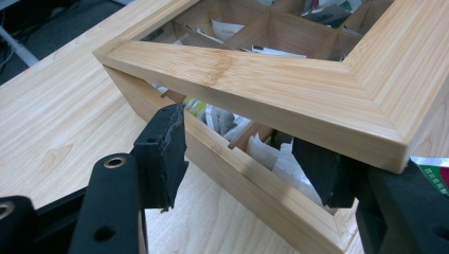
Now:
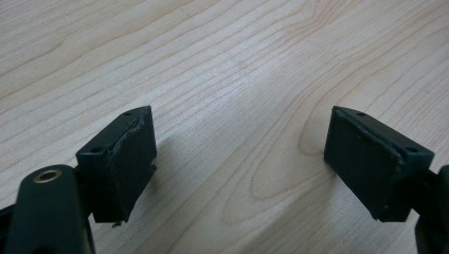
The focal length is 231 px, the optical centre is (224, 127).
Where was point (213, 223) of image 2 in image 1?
out of view
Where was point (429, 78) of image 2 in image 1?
out of view
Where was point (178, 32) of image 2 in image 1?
out of view
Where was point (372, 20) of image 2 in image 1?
out of view
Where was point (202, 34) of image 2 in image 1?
out of view
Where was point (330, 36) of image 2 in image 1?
out of view
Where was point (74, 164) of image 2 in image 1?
on the gripper
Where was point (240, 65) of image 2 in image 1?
out of view
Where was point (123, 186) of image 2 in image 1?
on the gripper
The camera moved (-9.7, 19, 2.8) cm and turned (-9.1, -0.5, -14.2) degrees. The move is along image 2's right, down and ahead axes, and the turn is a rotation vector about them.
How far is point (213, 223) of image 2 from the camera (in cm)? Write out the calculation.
Same point in image 1: out of view, so can't triangulate
Depth: about 9.0 cm
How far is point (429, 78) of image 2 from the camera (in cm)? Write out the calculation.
Same point in image 1: out of view, so can't triangulate
Depth: about 12.0 cm
